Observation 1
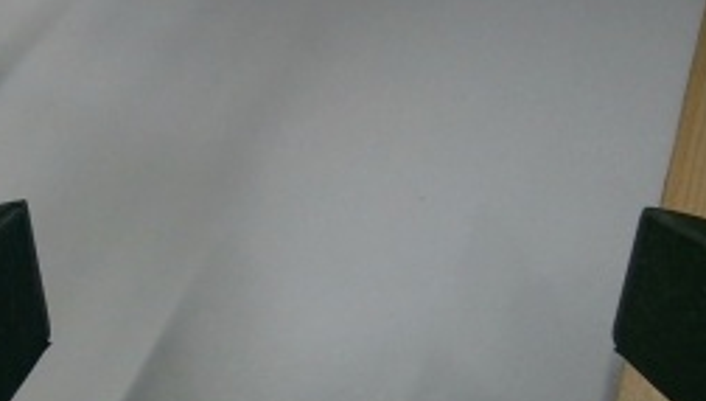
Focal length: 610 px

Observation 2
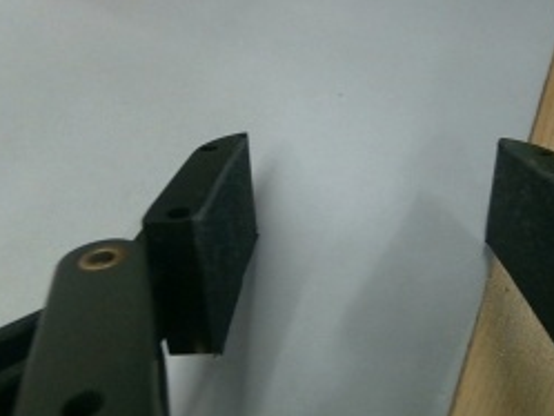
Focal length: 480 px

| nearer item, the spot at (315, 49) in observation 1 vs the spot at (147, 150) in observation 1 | The spot at (147, 150) in observation 1. |
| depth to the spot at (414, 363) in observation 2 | 102 millimeters. |
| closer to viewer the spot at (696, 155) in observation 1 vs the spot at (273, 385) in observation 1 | The spot at (273, 385) in observation 1. |
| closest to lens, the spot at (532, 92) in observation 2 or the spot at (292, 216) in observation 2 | The spot at (292, 216) in observation 2. |
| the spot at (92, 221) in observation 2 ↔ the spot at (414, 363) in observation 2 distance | 75 millimeters. |
